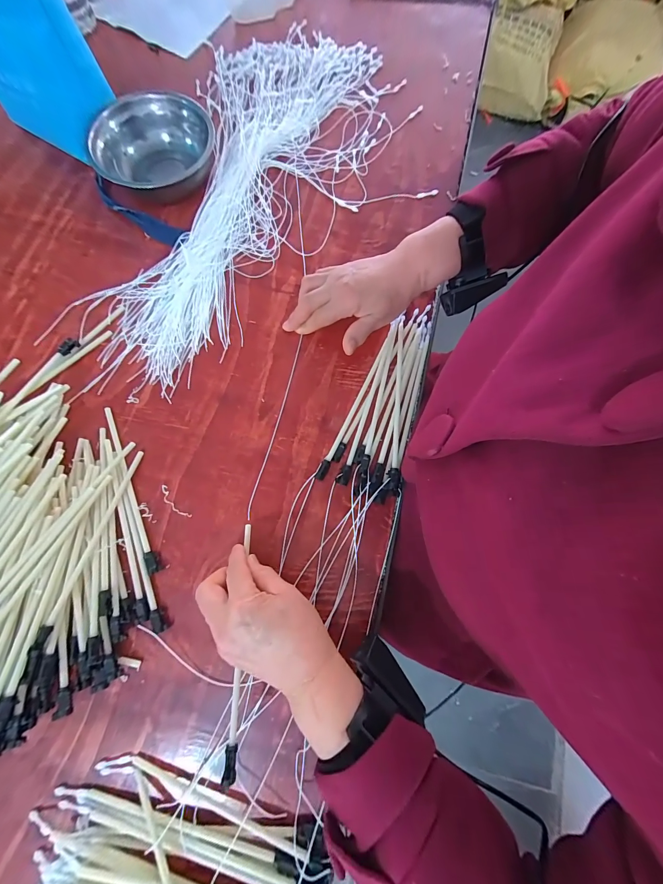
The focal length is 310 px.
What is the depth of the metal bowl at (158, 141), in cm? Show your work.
Opposite edges: (87, 147), (215, 147)
Actual span ≈ 17.6 cm
Span in pixels = 215 - 87 = 128 px
Depth = focal length · actual span / span in pixels = 310 · 17.6 / 128 = 42.6 cm
